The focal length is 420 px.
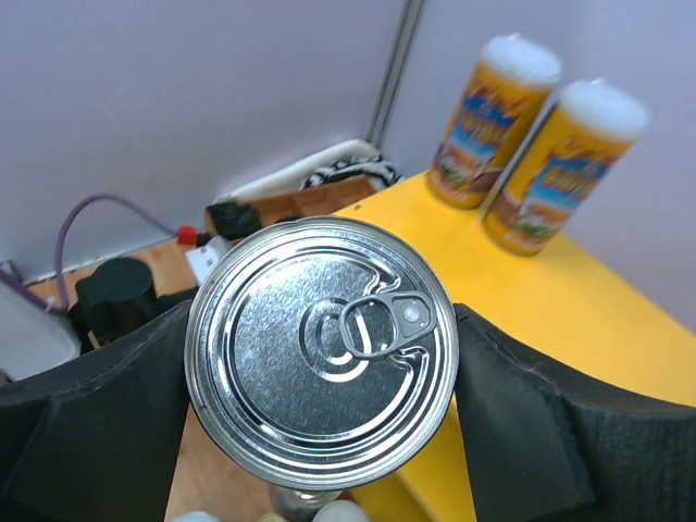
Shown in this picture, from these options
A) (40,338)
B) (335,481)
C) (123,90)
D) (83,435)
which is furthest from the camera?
(123,90)

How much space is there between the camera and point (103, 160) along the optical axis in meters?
0.64

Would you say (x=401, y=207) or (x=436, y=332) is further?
(x=401, y=207)

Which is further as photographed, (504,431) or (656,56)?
(656,56)

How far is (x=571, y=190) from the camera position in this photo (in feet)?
1.11

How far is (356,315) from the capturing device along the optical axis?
0.412ft

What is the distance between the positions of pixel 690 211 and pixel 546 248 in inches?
10.91

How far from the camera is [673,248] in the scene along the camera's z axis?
56.5 cm

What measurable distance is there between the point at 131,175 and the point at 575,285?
0.66 m

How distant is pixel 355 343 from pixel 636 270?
0.65 meters

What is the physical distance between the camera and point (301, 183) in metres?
0.88

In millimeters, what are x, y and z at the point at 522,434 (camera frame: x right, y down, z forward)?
(35, 35, 83)

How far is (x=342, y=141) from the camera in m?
0.93

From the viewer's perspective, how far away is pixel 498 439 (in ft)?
0.31

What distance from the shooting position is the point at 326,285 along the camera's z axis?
0.418 feet

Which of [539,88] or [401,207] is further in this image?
[401,207]

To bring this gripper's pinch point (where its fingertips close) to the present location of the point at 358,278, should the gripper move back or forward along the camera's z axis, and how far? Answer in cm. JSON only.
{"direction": "back", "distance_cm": 2.0}

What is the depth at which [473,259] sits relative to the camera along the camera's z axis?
15.23 inches

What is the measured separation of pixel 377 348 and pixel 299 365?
0.076ft

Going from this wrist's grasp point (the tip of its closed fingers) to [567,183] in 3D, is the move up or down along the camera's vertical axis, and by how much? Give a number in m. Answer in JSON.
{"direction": "up", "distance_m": 0.080}

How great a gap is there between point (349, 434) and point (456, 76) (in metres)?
0.76

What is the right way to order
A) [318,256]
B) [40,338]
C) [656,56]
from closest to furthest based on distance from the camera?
[318,256]
[40,338]
[656,56]

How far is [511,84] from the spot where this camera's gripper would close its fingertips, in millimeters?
273

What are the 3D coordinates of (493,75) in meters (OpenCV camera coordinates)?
(0.118, -0.145, 0.333)

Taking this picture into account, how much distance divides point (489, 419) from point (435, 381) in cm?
2.1

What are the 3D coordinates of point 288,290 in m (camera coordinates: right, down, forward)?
(-0.017, 0.010, 0.126)

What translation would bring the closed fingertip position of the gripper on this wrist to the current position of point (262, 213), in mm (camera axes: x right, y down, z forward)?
(-152, -105, 665)
